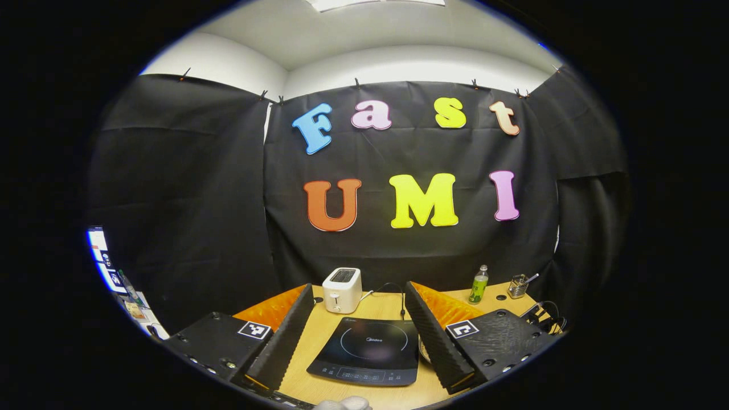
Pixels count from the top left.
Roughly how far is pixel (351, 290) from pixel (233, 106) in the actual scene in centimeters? It's about 126.1 centimetres.
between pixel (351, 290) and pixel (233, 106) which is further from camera My answer is pixel (233, 106).
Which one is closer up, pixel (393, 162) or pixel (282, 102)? pixel (393, 162)
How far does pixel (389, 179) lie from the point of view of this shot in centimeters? About 87.3 centimetres from the camera.
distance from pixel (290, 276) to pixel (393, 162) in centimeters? Approximately 91.8 centimetres.
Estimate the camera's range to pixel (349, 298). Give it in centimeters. 58.7 centimetres or so.
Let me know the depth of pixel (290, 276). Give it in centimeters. That's 93.4 centimetres.
